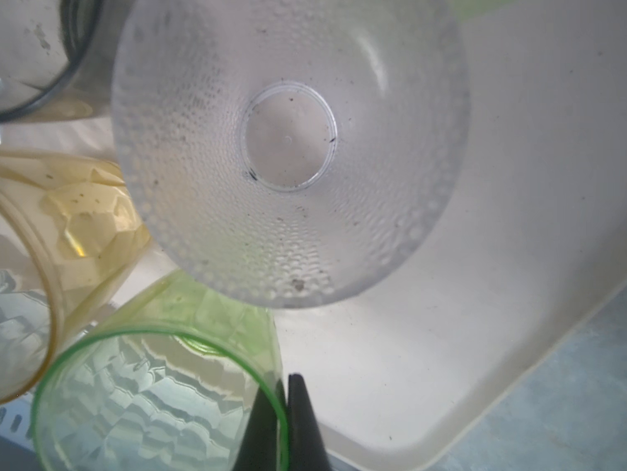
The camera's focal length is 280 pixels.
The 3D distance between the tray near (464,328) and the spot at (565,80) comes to 12.0 cm.
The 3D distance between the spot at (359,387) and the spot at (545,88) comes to 17.0 cm.
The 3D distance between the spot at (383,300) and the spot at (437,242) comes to 4.0 cm.
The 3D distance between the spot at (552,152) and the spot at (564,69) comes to 3.2 cm.
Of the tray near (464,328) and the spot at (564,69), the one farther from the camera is the tray near (464,328).
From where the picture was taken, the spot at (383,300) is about 16.1 cm away.
